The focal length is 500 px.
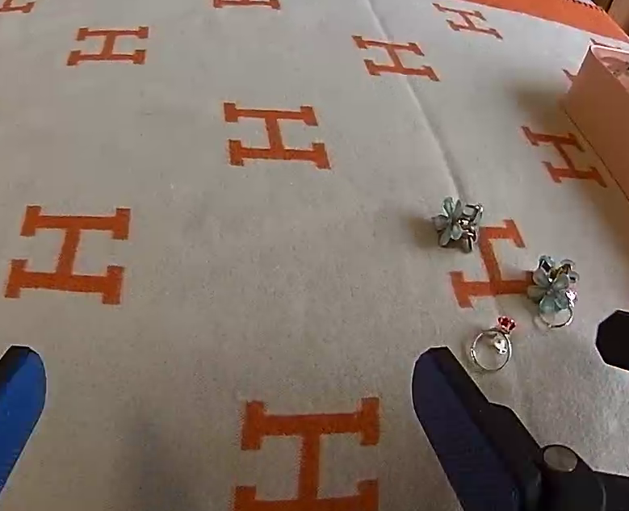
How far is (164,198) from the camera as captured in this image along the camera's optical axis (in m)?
0.195

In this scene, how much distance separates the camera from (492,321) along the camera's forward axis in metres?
0.190

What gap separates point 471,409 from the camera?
9.3cm

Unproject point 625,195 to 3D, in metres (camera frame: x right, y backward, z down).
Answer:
(0.190, -0.257, -0.031)

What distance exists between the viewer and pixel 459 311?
190 millimetres

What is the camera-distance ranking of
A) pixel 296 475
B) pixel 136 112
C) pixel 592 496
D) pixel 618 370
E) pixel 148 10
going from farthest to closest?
pixel 148 10, pixel 136 112, pixel 618 370, pixel 296 475, pixel 592 496

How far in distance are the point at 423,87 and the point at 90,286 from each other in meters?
0.211

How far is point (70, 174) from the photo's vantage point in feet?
0.633

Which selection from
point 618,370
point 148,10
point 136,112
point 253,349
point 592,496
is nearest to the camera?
point 592,496

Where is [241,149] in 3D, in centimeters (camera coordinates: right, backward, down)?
(-3.3, -21.9, -4.8)

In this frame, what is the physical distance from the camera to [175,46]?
0.259 metres

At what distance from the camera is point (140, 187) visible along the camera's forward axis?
19.6 centimetres

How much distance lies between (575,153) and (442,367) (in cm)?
22.3

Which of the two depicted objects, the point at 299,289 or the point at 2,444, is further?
the point at 299,289

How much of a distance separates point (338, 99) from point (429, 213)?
8.1cm

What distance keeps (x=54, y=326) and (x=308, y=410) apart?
0.301 feet

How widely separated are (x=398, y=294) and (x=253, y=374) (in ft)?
0.210

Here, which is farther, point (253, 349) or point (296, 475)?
point (253, 349)

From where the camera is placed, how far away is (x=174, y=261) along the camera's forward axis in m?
0.180

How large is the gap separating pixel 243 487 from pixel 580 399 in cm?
13.5

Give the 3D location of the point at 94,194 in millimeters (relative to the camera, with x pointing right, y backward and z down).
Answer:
(-90, -189, -25)

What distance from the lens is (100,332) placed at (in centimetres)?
15.8

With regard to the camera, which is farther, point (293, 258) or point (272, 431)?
point (293, 258)
